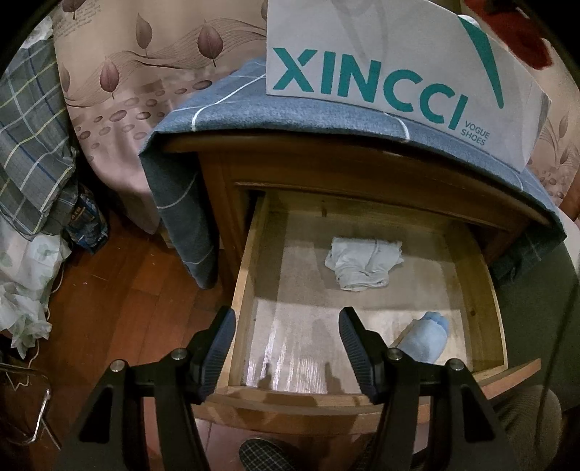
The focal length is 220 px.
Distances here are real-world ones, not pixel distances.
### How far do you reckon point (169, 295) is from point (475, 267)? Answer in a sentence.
That's roughly 694 mm.

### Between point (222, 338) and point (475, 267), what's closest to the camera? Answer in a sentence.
Point (222, 338) is the nearer one.

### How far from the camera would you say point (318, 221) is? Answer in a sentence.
It's about 358 mm away.

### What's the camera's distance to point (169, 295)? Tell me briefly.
Somewhere near 545 mm.

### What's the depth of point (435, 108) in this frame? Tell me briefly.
122 mm or so.

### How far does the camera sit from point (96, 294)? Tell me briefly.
About 519 mm.

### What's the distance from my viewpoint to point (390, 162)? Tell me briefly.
Around 134 mm.

